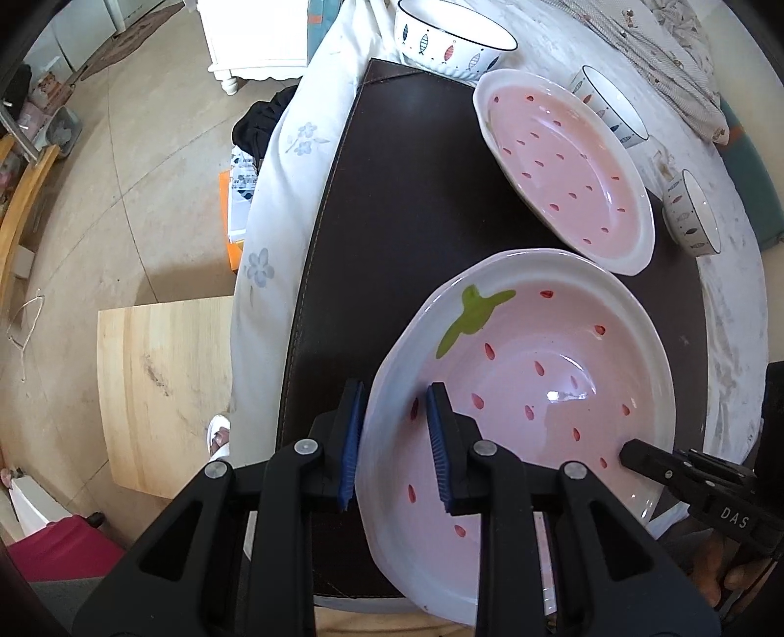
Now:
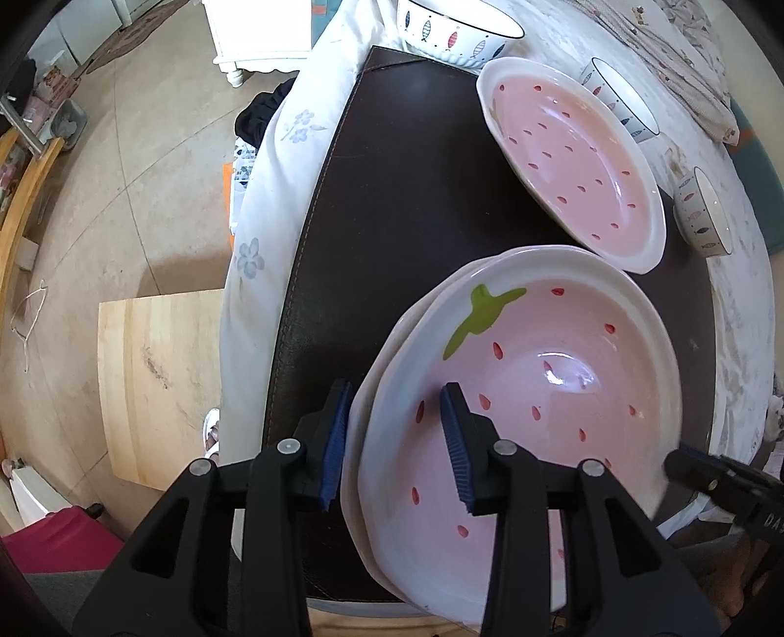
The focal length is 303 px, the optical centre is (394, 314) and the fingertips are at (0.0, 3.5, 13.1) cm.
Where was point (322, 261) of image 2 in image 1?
[329, 270]
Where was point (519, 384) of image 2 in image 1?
[511, 384]
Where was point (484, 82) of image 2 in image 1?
[480, 94]
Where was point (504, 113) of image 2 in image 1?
[498, 124]
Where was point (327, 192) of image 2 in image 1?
[333, 203]
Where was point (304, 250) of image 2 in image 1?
[313, 259]
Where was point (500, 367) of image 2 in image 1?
[492, 367]
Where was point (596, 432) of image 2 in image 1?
[590, 431]
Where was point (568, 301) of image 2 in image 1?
[557, 303]
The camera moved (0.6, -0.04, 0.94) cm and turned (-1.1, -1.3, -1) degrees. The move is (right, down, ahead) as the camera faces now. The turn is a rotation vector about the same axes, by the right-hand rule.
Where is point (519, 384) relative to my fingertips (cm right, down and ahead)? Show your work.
In image 1: (511, 384)
Lens distortion: small
Without the rotation = (511, 384) rotated by (1.1, 1.3, 1) degrees = (517, 381)
Shift in y = 381 - 384 = -3 px, too small to triangulate
Depth ≈ 13.8 cm
Right of the camera ≈ 6.2 cm
Down from the camera ≈ 3.4 cm
From the fingertips = (right, down, depth) - fingertips = (6.2, 3.4, 13.8) - (0.0, 3.5, 13.1) = (6.2, -0.1, 0.7) cm
Between the fingers? no
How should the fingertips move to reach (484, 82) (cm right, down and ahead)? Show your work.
In image 1: (480, 94)
Lens distortion: too large to triangulate
Depth ≈ 15.0 cm
Right of the camera ≈ 6.0 cm
Down from the camera ≈ -15.5 cm
From the fingertips = (right, down, depth) - fingertips = (6.0, -15.5, 15.0) - (0.0, 3.5, 13.1) = (6.0, -19.0, 1.9) cm
Between the fingers? no
